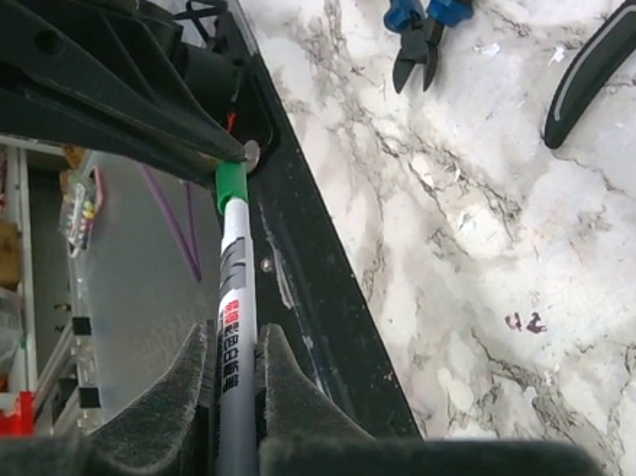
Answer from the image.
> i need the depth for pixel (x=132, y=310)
Around 696 millimetres
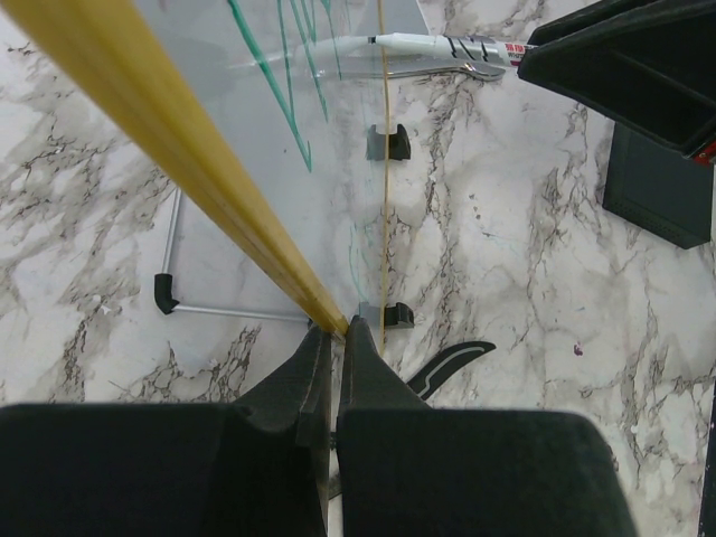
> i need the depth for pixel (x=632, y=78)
Around 185 millimetres
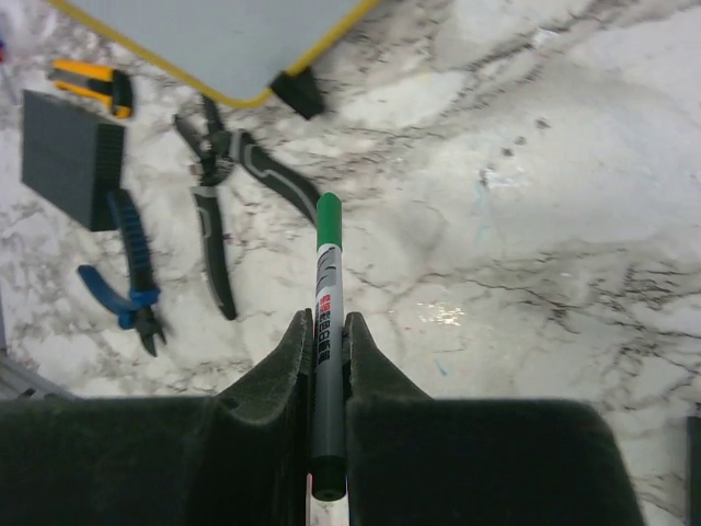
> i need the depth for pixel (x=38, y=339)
Around 563 millimetres
